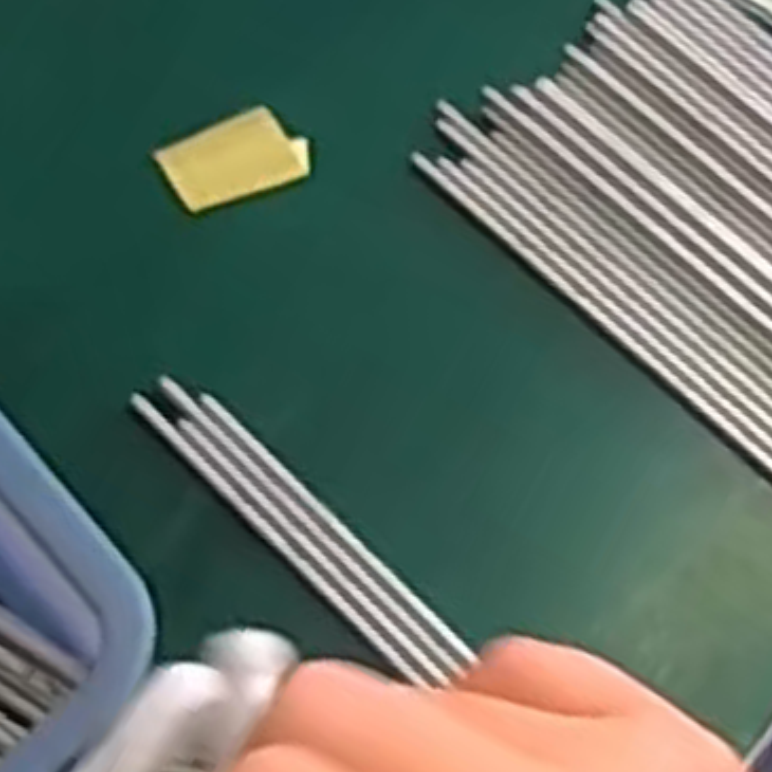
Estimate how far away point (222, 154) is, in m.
0.646
